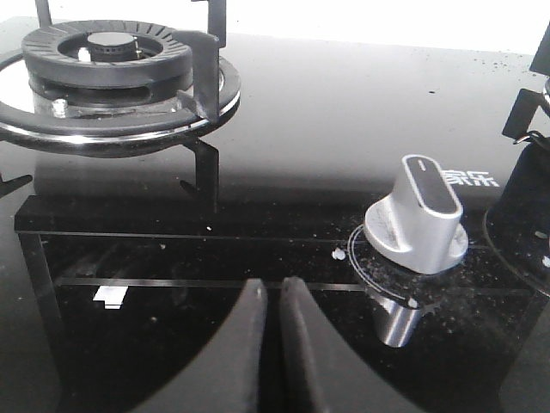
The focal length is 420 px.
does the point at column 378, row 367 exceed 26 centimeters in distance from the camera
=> No.
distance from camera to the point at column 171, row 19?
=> Approximately 51.4 centimeters.
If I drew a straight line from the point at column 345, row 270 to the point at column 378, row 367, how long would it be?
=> Approximately 4.4 centimeters.
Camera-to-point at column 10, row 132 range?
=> Approximately 25.4 centimeters.
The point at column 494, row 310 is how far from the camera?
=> Approximately 17.0 centimeters.
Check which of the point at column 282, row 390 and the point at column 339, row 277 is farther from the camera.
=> The point at column 339, row 277.
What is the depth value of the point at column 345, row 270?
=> Approximately 18.0 centimeters.
